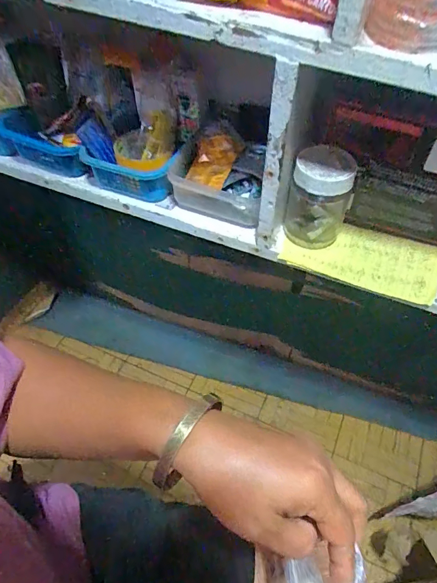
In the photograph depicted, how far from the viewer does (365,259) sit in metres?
0.51

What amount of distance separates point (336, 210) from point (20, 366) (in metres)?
0.37

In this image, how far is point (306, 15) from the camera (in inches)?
13.86

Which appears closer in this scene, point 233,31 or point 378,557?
point 233,31

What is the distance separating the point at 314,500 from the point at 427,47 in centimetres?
34.7

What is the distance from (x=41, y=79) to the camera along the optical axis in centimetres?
65.6

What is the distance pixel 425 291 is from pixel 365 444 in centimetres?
69.0

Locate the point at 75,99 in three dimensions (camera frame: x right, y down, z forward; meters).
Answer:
(-0.218, -0.289, 0.674)

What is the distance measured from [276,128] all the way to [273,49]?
0.210 ft

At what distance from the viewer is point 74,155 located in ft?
1.91

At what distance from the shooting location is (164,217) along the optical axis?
1.900 feet

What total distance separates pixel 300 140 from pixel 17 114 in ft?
1.44

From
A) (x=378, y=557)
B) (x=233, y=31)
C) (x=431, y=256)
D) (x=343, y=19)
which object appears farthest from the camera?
(x=378, y=557)

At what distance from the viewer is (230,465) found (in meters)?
0.21

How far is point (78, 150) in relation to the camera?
57.9cm

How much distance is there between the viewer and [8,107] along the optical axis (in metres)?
0.64

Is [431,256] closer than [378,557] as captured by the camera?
Yes

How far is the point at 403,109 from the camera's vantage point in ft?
1.36

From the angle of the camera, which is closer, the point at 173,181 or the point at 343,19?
the point at 343,19

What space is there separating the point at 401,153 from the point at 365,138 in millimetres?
46

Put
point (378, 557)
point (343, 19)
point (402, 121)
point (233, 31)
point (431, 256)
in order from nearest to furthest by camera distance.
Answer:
1. point (343, 19)
2. point (233, 31)
3. point (402, 121)
4. point (431, 256)
5. point (378, 557)

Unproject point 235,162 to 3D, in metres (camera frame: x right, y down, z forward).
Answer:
(0.027, -0.166, 0.551)

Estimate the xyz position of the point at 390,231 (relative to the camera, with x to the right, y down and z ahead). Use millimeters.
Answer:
(235, -77, 527)
